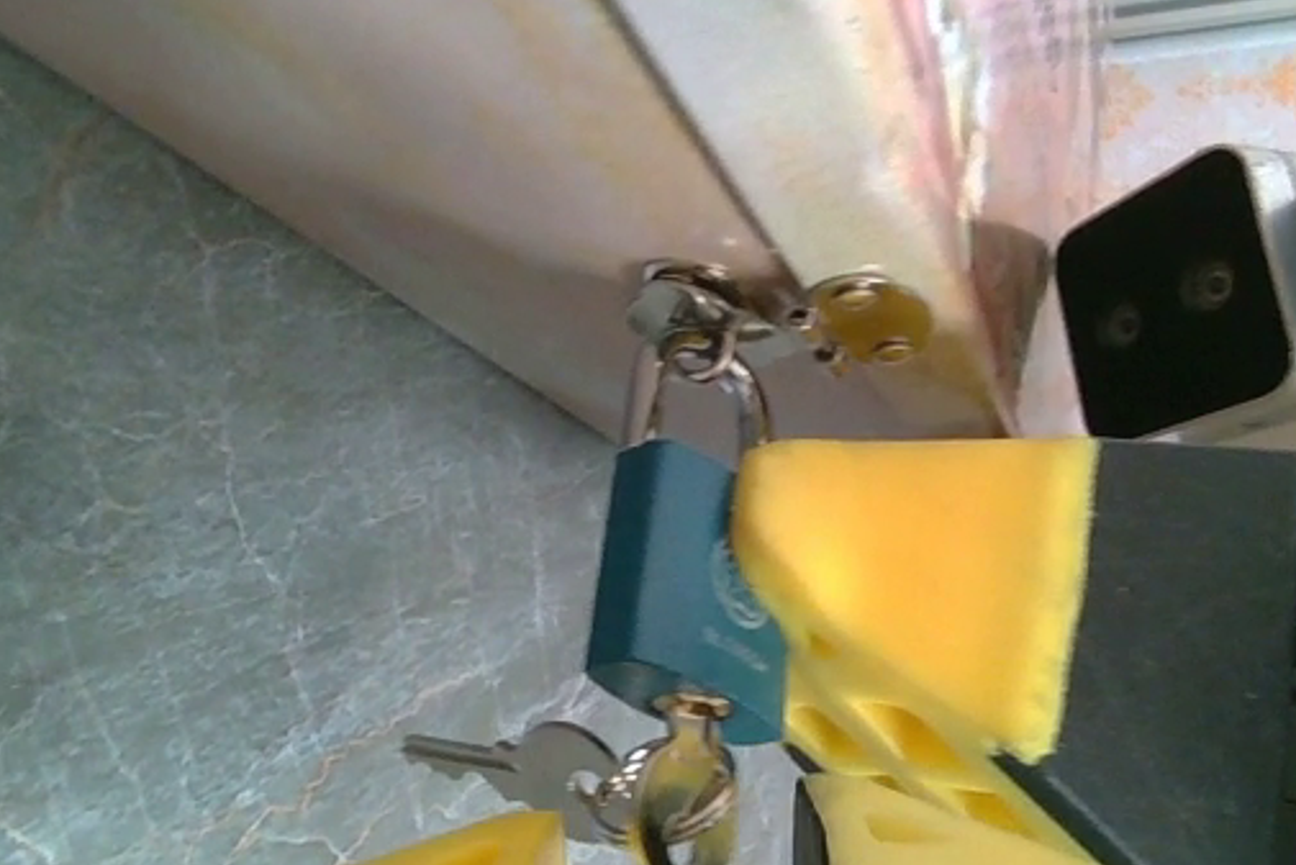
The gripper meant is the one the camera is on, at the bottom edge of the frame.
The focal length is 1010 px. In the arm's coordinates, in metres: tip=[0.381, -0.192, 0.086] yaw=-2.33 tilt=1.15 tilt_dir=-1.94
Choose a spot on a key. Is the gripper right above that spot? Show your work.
Key: at (691, 786)
Spot straight below the gripper: (638, 821)
Offset right in the picture ≈ 0.007 m
Offset up in the picture ≈ 0.001 m
Picture right, in the arm's axes = (cos(yaw), sin(yaw)) = (cos(-2.33), sin(-2.33)) = (-0.688, -0.725)
Picture up, in the arm's axes = (-sin(yaw), cos(yaw)) = (0.725, -0.688)
Move = offset right × picture right + offset up × picture up = 0.007 × (-0.688, -0.725) + 0.001 × (0.725, -0.688) = (-0.004, -0.006) m
Target = tip + move = (0.381, -0.192) + (-0.004, -0.006) = (0.377, -0.198) m
Length of the move = √((-0.004)² + (-0.006)²) = 0.007 m
Lined up (within 0.02 m)? 0.007 < 0.02, so yes
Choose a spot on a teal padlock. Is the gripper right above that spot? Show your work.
Teal padlock: at (673, 583)
Spot straight below the gripper: (638, 821)
Offset right in the picture ≈ 0.009 m
Offset up in the picture ≈ 0.021 m
Picture right, in the arm's axes = (cos(yaw), sin(yaw)) = (cos(-2.33), sin(-2.33)) = (-0.688, -0.725)
Picture up, in the arm's axes = (-sin(yaw), cos(yaw)) = (0.725, -0.688)
Move = offset right × picture right + offset up × picture up = 0.009 × (-0.688, -0.725) + 0.021 × (0.725, -0.688) = (0.009, -0.021) m
Target = tip + move = (0.381, -0.192) + (0.009, -0.021) = (0.390, -0.213) m
Length of the move = √(0.009² + (-0.021)²) = 0.023 m
Lined up (within 0.02 m)? 0.023 ≥ 0.02, so no
